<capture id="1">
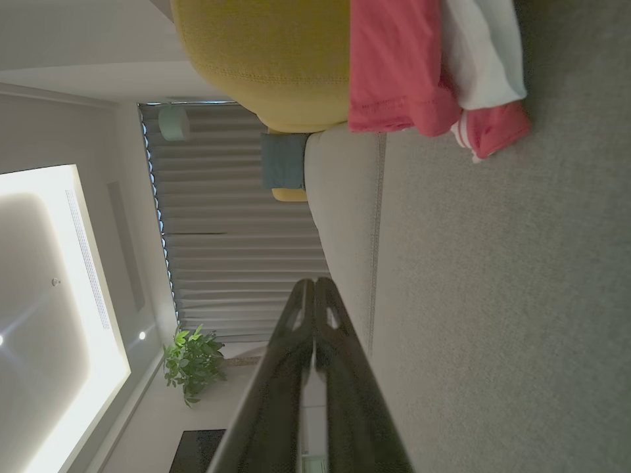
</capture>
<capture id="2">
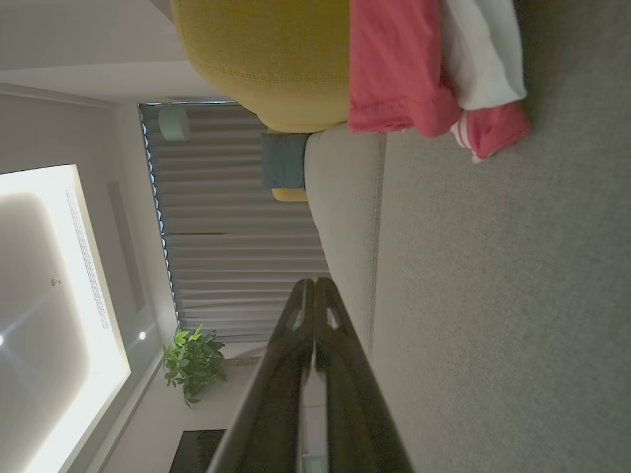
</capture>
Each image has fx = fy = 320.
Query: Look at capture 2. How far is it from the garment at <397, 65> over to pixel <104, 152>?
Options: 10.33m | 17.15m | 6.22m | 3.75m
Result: 3.75m
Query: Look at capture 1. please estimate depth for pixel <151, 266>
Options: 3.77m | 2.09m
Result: 3.77m
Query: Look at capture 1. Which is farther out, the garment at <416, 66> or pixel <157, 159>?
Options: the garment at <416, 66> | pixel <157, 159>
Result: pixel <157, 159>
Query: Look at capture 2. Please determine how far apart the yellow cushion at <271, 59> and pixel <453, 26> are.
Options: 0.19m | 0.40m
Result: 0.40m
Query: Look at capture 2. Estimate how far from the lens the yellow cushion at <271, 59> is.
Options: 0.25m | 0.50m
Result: 0.50m
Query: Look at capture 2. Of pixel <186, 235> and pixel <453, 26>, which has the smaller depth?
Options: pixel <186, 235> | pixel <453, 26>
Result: pixel <453, 26>
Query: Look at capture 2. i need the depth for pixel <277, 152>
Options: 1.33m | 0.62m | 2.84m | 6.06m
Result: 2.84m
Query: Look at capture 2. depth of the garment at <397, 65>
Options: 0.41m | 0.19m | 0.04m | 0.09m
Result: 0.19m
